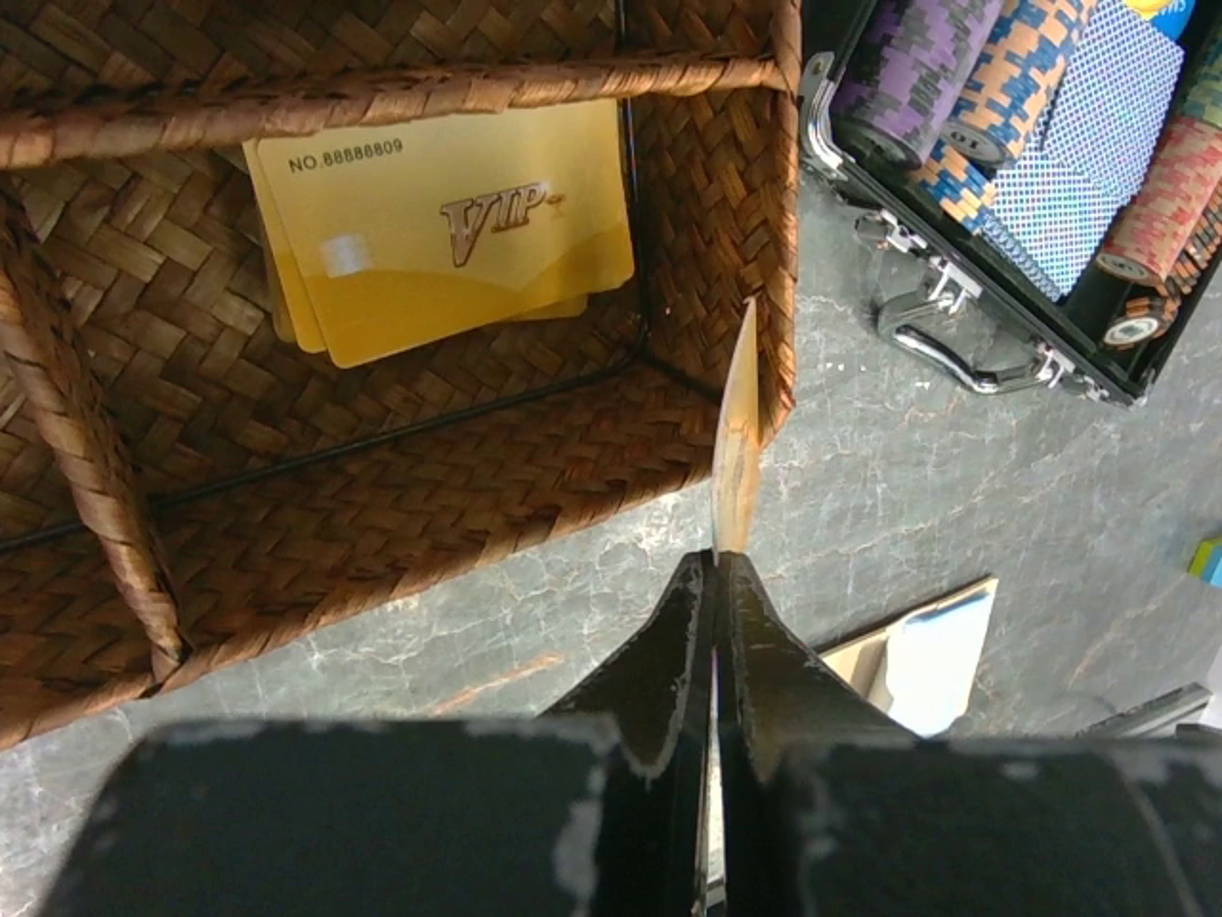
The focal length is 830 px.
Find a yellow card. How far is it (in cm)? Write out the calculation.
Location: (453, 214)
Endpoints: (296, 254), (623, 206)
Size in the image = sqrt((623 - 296)**2 + (254 - 206)**2) = 331 px
Physical size ~ 8.3 cm
Distance = focal length * physical size / size in the image = 830 * 8.3 / 331 = 20.8 cm
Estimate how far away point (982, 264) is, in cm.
31.6
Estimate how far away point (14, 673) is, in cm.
15.7
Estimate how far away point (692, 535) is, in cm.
33.4
